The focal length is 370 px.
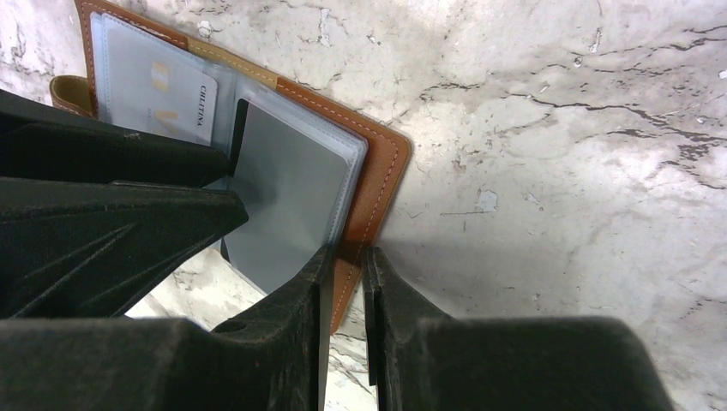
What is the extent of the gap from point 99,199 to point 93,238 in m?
0.01

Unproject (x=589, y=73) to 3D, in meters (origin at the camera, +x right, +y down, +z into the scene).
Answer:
(0.058, -0.035, 0.095)

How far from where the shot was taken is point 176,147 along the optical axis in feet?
0.47

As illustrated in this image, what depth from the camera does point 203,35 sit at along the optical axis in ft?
0.50

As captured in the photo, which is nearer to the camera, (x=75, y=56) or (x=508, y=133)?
(x=508, y=133)

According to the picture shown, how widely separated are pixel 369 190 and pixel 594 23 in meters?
0.08

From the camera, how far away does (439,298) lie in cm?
14.5

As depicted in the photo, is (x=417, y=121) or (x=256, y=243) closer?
(x=417, y=121)

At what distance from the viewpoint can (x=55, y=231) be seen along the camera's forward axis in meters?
0.10

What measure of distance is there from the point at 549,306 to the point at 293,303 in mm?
88

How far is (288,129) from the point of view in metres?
0.14

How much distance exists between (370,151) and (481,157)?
0.04m

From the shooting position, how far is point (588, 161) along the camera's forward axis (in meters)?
0.10

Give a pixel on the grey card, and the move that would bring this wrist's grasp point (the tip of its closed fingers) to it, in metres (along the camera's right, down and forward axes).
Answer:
[287, 205], offset (-0.025, -0.019, 0.003)

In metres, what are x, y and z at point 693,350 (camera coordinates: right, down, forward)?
(0.096, 0.042, 0.108)

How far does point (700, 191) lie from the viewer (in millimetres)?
93

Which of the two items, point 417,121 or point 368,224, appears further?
point 368,224

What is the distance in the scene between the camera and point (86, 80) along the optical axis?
0.610 ft
